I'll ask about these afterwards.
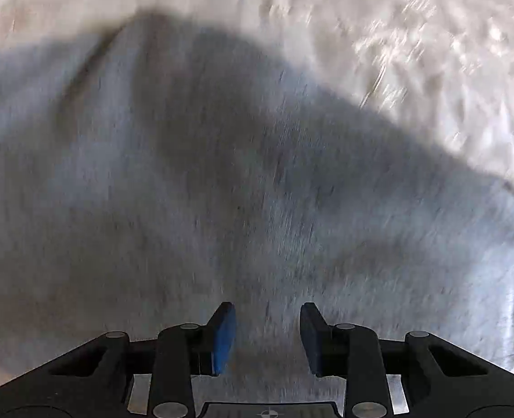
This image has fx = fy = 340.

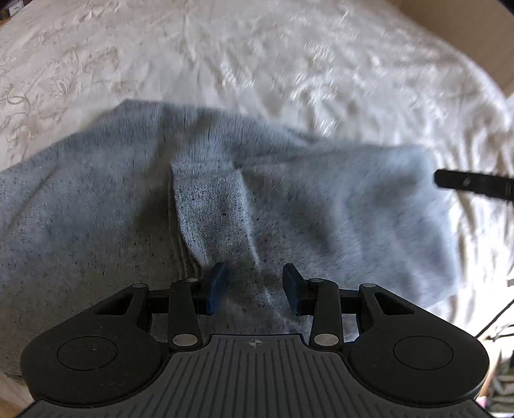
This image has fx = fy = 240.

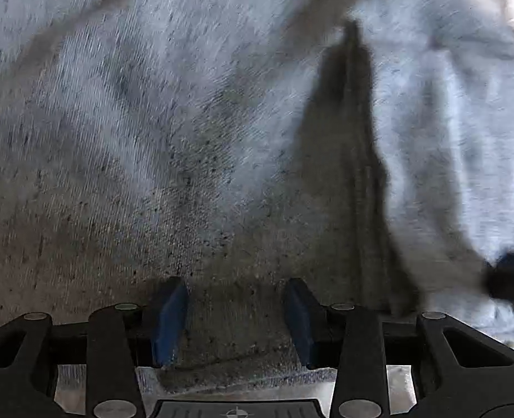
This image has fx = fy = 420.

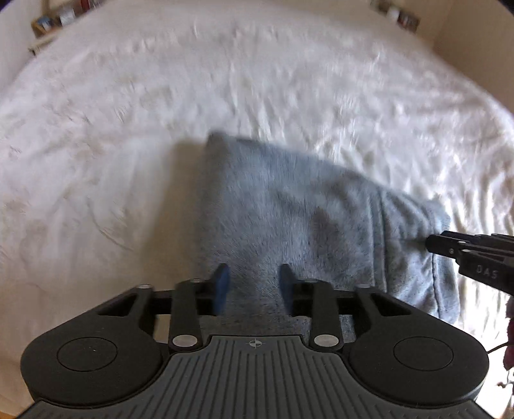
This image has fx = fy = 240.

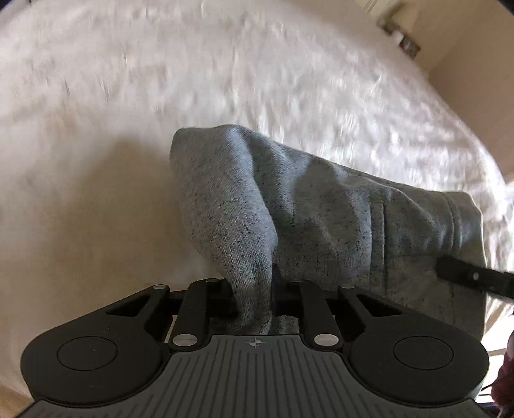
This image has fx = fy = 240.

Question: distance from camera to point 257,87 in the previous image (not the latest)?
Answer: around 365 millimetres

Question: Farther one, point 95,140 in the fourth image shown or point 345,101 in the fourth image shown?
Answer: point 345,101 in the fourth image shown

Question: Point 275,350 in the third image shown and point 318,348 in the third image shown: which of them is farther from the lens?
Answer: point 275,350 in the third image shown

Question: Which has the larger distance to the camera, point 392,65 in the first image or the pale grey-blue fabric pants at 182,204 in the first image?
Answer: point 392,65 in the first image

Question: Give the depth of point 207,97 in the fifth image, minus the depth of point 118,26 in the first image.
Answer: 80 millimetres

